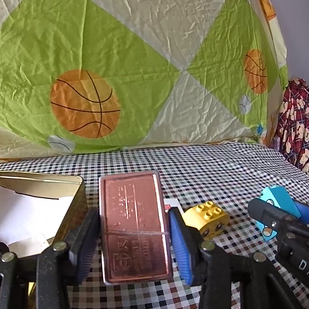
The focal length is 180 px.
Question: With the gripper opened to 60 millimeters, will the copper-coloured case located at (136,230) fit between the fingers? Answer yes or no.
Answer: Yes

